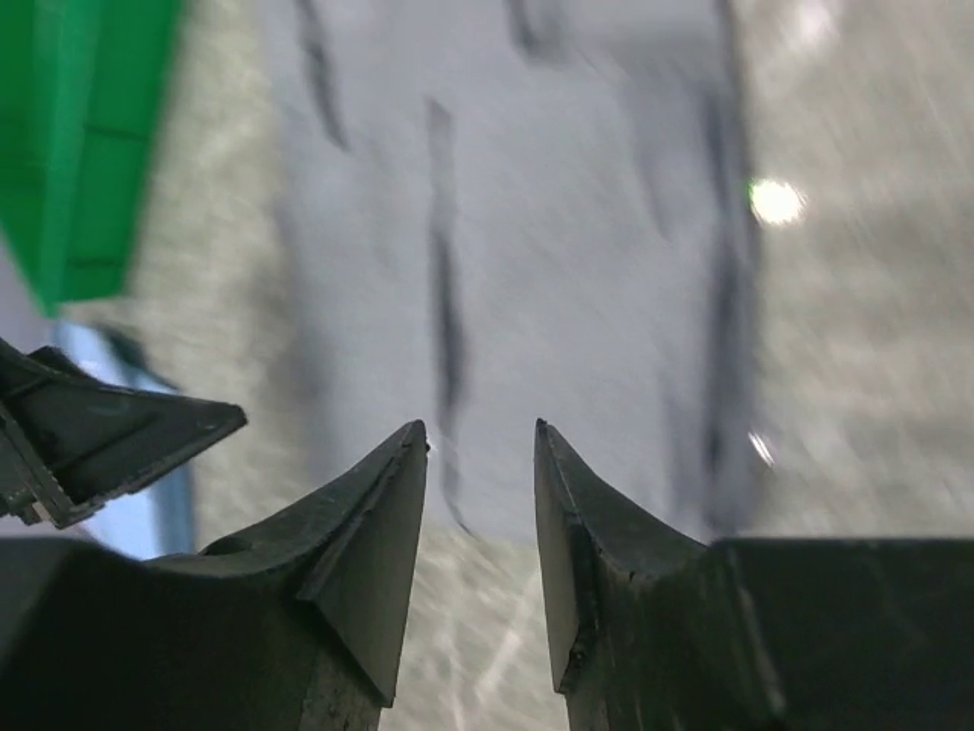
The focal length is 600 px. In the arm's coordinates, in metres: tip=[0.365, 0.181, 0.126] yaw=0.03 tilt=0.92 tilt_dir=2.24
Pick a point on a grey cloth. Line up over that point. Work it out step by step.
Grey cloth: at (583, 221)
Going straight down, the gripper lands at: (668, 368)
Gap right in the picture: about -0.039 m
Gap up in the picture: about 0.058 m
Picture right, in the arm's axes = (cos(yaw), sin(yaw)) = (cos(0.03), sin(0.03)) = (1.000, 0.030)
Picture up, in the arm's axes = (-sin(yaw), cos(yaw)) = (-0.030, 1.000)
Move = gap right * picture right + gap up * picture up = -0.039 * (1.000, 0.030) + 0.058 * (-0.030, 1.000) = (-0.041, 0.057) m
New position = tip + move = (0.365, 0.181) + (-0.041, 0.057) = (0.324, 0.238) m
Length of the move = sqrt((-0.041)^2 + 0.057^2) = 0.070 m
Lined up before the move (within 0.02 m)? 0.070 >= 0.02, so no
